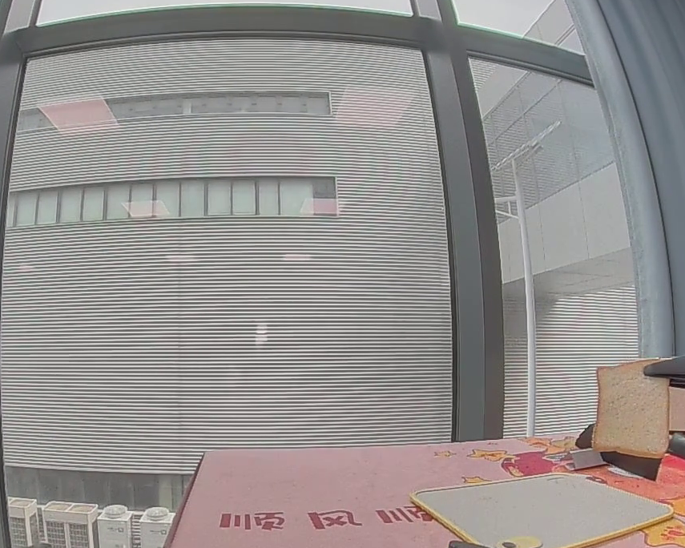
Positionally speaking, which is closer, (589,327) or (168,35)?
(168,35)

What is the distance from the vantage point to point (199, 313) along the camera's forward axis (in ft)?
3.638

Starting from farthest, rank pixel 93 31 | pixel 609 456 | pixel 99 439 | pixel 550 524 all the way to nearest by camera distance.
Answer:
pixel 93 31
pixel 99 439
pixel 609 456
pixel 550 524

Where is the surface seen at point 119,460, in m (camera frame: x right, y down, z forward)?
(-0.618, 0.523, 0.980)

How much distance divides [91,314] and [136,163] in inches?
18.76

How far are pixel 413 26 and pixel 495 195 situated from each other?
65.3cm

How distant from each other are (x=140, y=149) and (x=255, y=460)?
1000 millimetres

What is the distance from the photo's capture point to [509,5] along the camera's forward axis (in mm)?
1590

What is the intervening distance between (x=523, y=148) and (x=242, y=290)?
1.058 metres

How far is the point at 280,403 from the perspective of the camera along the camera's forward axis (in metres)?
1.117

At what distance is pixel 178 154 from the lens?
3.870ft

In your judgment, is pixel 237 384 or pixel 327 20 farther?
pixel 327 20

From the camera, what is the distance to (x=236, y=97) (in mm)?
1257

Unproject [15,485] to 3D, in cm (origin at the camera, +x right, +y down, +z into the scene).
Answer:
(-96.4, 62.1, 88.1)

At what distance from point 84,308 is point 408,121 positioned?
3.817ft

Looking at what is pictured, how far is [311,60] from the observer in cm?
134.1

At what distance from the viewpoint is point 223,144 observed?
1.216 metres

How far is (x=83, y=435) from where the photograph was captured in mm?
967

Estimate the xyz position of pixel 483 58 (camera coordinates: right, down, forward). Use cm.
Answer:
(52.5, -77.3, 145.5)

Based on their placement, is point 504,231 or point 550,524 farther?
point 504,231

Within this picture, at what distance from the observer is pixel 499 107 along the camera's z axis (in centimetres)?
144.0

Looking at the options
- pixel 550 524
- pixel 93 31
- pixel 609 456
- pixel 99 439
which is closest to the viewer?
pixel 550 524

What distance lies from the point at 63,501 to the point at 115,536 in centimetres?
19.3
